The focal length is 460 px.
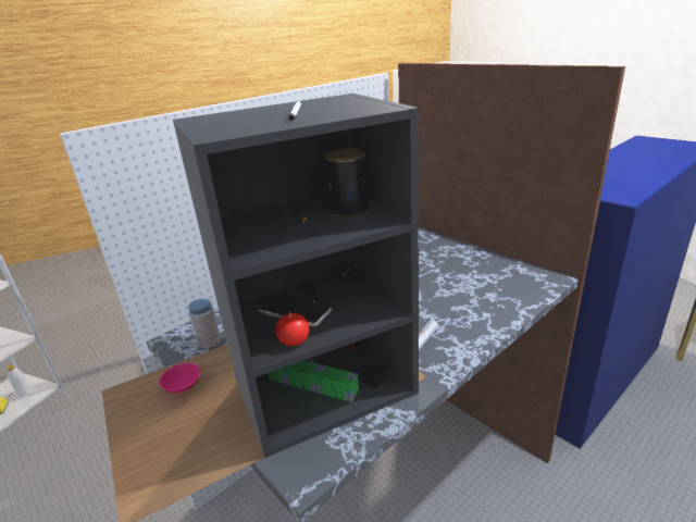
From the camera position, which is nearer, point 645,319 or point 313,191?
point 313,191

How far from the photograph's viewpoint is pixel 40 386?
7.511ft

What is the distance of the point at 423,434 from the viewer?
6.139ft

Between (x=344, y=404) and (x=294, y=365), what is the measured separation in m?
0.138

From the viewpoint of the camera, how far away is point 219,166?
2.790 ft

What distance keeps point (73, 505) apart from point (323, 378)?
1.378 meters

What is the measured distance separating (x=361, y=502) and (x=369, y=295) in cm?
102.3

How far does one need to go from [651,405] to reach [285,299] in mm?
1771

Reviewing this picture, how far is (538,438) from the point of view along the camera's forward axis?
169.7 cm

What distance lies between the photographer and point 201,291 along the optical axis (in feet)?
4.571

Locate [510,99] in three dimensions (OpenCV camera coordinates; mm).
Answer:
(461, -458, 1307)

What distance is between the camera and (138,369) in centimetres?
236.9

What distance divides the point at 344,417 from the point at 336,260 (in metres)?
0.337

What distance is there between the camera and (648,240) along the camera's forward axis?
4.910 ft

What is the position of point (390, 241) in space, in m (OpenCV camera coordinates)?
(0.083, -0.037, 0.892)

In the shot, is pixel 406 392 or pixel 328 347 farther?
pixel 406 392

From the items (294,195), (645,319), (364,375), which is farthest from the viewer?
(645,319)

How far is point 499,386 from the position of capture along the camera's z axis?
1750mm

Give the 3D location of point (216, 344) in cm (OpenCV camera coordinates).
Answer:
(-33.8, 21.5, 118.9)

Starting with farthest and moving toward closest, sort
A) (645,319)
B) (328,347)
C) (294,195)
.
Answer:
(645,319) → (294,195) → (328,347)

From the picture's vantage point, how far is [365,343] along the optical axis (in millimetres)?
1136

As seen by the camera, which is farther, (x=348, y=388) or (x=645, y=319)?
(x=645, y=319)

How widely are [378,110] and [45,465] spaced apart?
2022 mm
